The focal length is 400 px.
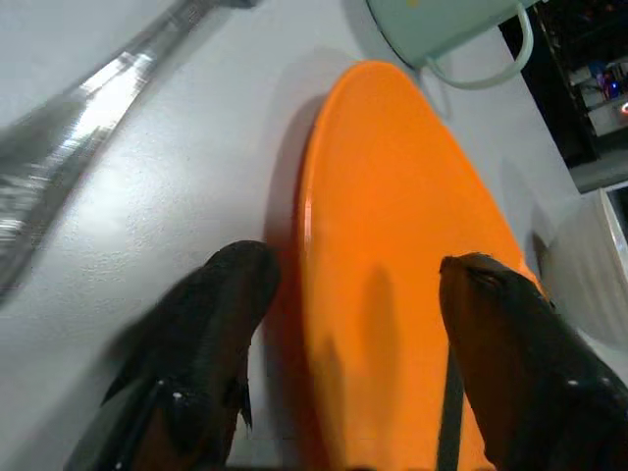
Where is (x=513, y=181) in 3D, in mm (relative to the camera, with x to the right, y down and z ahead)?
(188, -55, 384)

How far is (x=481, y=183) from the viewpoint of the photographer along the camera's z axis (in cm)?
25.1

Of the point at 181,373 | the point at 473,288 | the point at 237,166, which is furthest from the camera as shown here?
the point at 237,166

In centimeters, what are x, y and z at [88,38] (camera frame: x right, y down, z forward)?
(-5.4, -4.7, 9.2)

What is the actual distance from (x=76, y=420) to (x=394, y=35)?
23.1cm

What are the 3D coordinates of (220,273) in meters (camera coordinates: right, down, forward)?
(-0.021, 0.008, 0.085)

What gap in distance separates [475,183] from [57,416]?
23.7cm

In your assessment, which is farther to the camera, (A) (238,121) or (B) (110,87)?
(A) (238,121)

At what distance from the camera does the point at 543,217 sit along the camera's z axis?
44.6cm

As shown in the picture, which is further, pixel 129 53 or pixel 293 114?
pixel 293 114

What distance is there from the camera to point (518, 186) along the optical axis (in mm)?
392

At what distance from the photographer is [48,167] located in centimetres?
7.9

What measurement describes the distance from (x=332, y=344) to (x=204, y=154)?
0.213 feet

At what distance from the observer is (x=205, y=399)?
6.0 centimetres

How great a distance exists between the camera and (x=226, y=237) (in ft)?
0.359

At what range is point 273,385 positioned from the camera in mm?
104

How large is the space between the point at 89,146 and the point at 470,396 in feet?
0.326

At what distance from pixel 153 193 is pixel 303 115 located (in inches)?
2.86

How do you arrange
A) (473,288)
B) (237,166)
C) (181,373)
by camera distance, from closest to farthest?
(181,373) < (473,288) < (237,166)

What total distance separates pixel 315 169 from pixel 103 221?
2.52 inches

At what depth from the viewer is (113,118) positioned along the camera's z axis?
0.092 metres

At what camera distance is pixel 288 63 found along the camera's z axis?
153mm

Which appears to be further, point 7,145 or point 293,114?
point 293,114
